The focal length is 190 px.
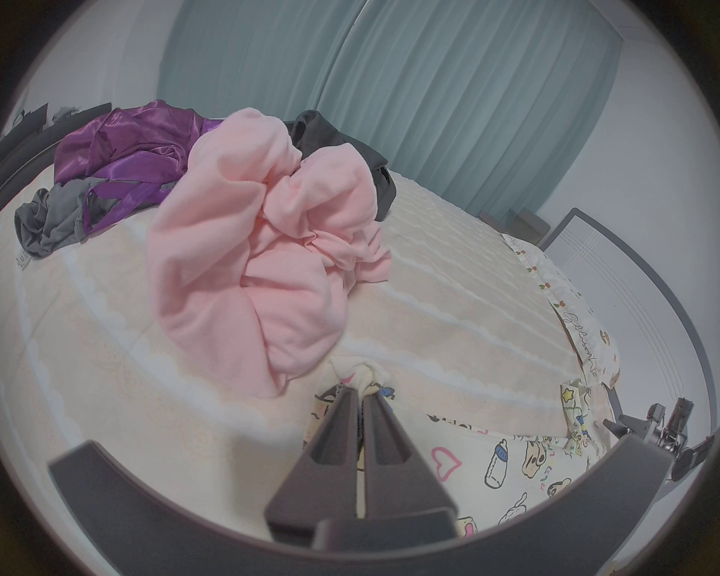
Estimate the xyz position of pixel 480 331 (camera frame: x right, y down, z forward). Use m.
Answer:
(0.153, 0.055, 0.218)

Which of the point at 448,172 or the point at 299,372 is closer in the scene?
the point at 299,372

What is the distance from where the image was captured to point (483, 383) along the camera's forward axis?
16.1 centimetres

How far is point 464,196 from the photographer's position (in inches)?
44.87

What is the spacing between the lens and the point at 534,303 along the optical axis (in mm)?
411

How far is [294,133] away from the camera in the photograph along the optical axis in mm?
159

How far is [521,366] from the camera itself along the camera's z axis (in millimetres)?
204

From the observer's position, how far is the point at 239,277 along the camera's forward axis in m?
0.086

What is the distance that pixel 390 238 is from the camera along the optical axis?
29.2 cm

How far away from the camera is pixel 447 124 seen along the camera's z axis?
2.841ft

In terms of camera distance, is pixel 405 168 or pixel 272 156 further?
pixel 405 168

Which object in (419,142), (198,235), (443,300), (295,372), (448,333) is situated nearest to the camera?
(198,235)

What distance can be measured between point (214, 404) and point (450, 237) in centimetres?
50.5

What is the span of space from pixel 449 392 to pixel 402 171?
127.7 centimetres

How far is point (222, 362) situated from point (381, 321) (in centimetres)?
12.6

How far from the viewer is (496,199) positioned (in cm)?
113.5

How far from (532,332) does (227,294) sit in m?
0.456

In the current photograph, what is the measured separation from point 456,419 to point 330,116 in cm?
139.9

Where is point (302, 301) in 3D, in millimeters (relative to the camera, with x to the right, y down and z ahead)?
(-27, 6, 91)

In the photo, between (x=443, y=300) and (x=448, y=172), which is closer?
(x=443, y=300)

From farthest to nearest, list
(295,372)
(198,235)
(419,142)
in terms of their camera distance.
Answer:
(419,142) → (295,372) → (198,235)

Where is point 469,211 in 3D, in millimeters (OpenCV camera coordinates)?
(789, -548, 1219)

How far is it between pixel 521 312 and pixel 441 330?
11.04 inches
